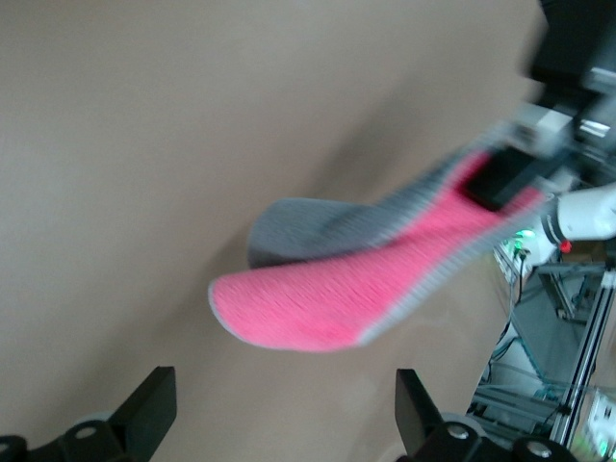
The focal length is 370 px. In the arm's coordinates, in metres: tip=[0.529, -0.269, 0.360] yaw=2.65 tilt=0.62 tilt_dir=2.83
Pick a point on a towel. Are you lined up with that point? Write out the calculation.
Towel: pixel (341, 269)
Where the gripper would land if lowered straight down: (134, 292)
Gap right in the picture ≈ 0.078 m
Gap up in the picture ≈ 0.039 m
Picture right, in the arm's axes = (cos(yaw), sin(yaw)) = (cos(2.65), sin(2.65)) = (-0.882, 0.472)
Picture up, in the arm's axes = (-sin(yaw), cos(yaw)) = (-0.472, -0.882)
Move = gap right · picture right + gap up · picture up = 0.078 · (-0.882, 0.472) + 0.039 · (-0.472, -0.882) = (-0.087, 0.002) m
Goal = tip + move = (0.529, -0.269) + (-0.087, 0.002) = (0.442, -0.267) m
Length of the move = √((-0.087)² + 0.002²) = 0.087 m
Lined up (within 0.02 m)? 0.087 ≥ 0.02, so no
